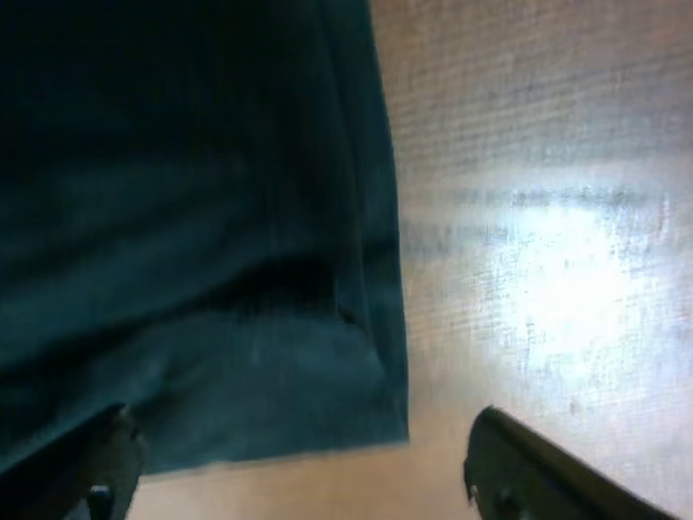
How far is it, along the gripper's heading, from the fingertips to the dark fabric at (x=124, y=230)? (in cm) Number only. 5
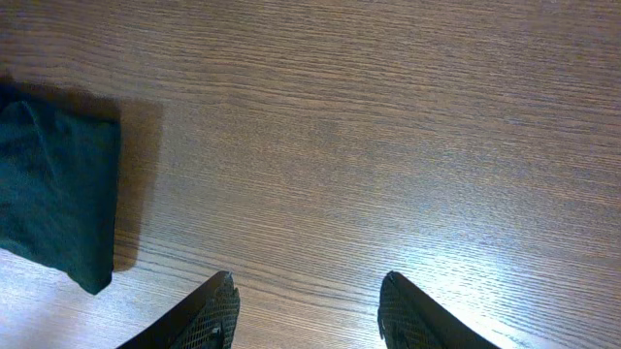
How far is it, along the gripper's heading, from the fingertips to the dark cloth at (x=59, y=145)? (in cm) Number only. 18
